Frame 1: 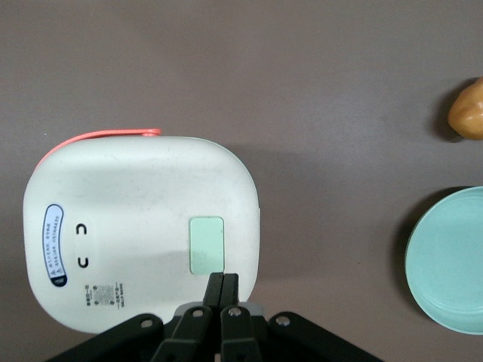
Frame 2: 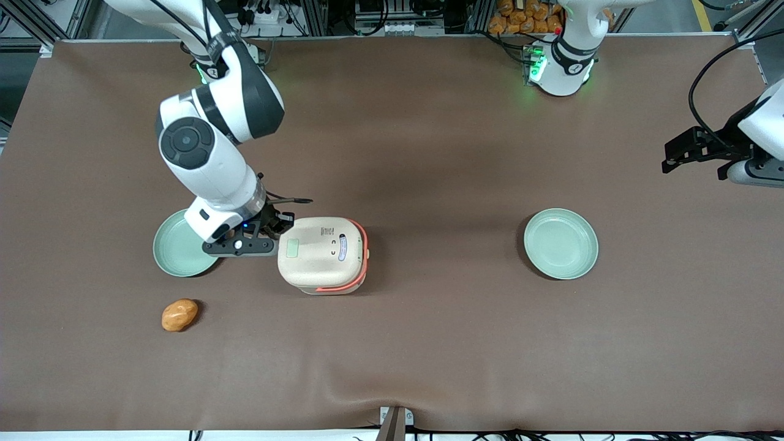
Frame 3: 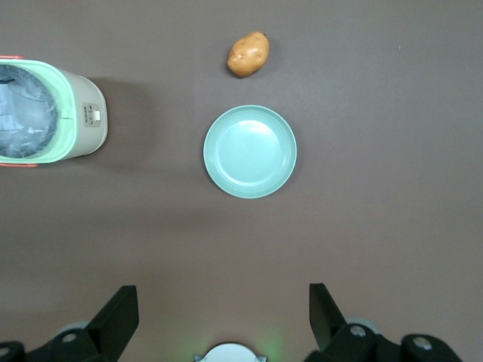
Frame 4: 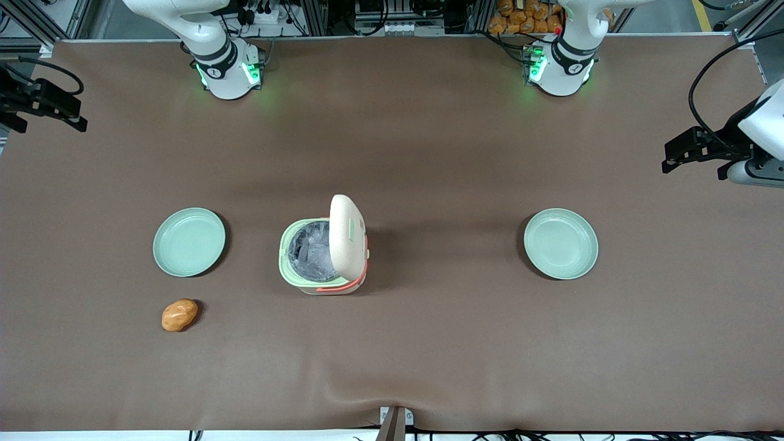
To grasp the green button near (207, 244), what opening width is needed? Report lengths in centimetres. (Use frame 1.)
2.6 centimetres

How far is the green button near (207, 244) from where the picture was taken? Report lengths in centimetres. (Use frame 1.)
21.7 centimetres

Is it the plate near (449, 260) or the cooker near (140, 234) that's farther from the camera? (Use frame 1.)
the plate

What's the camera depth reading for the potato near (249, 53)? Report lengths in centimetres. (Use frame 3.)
55.5 centimetres

